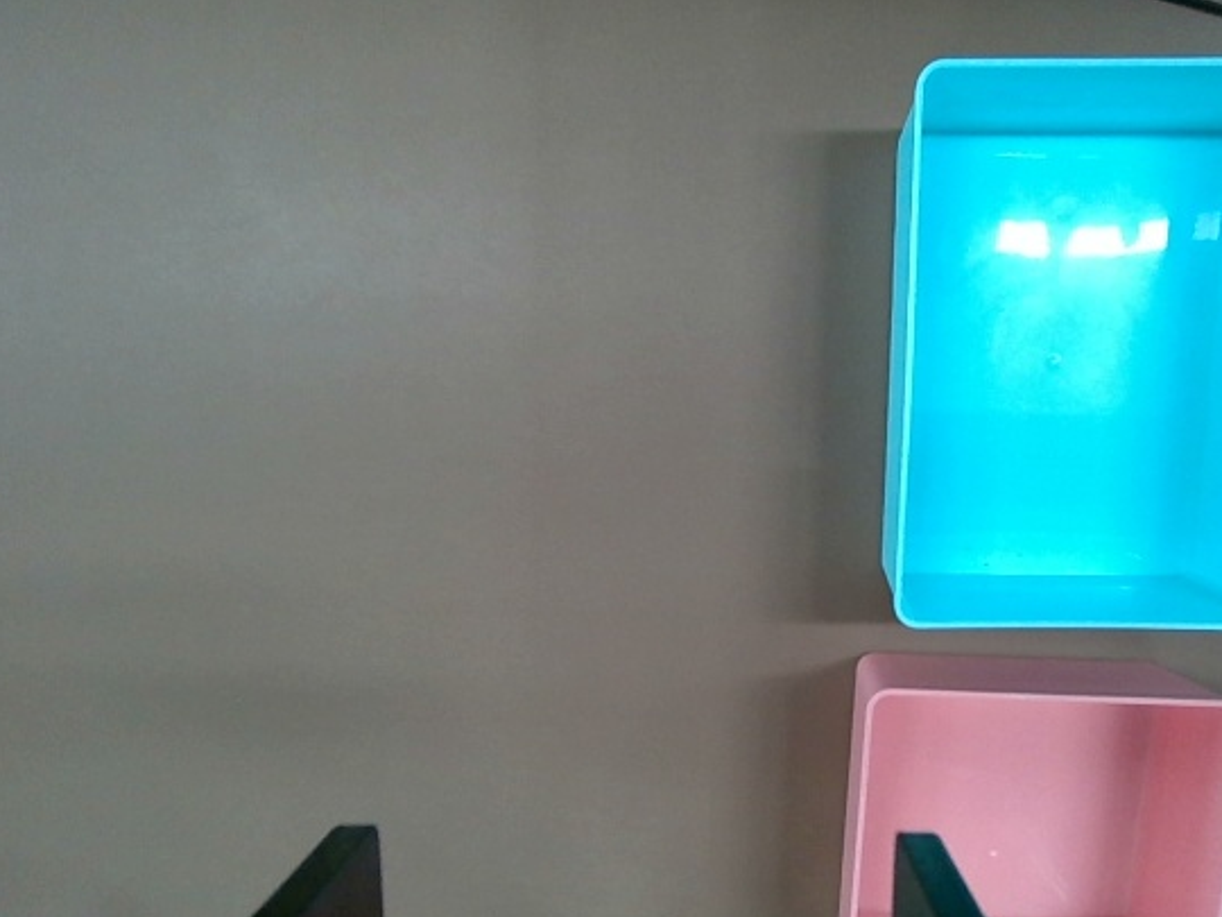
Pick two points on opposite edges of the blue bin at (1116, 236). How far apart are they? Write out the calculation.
Physical span ≈ 32.5 cm
Opposite edges: (1111, 627), (1133, 59)
Span in the image = sqrt((1133 - 1111)^2 + (627 - 59)^2) = 568 px
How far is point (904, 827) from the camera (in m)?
0.659
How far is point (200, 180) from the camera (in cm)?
58.6
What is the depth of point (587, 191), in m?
0.581
